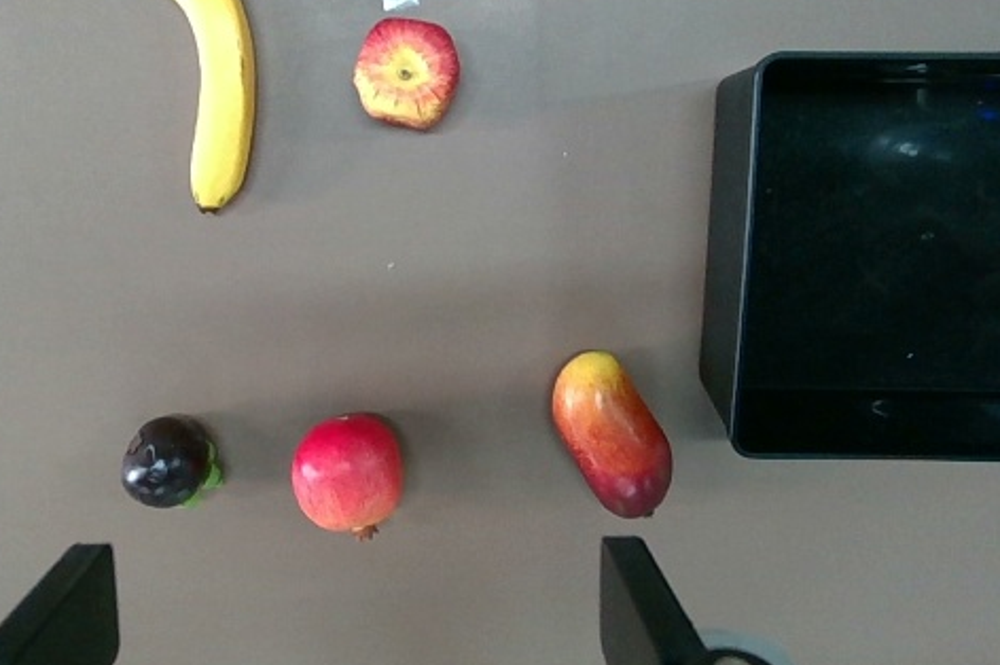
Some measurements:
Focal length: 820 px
Prompt: How big is the sideways gap from the hand to the apple at <409, 73>, and which way? (Unit: centimeters) Return JSON. Count right as positive.
Response: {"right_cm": 0.6}

Prompt: fingertips to the apple at <409, 73>, forward component along the gripper's axis only? (Unit: centimeters) Return JSON.
Response: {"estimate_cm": 36.1}

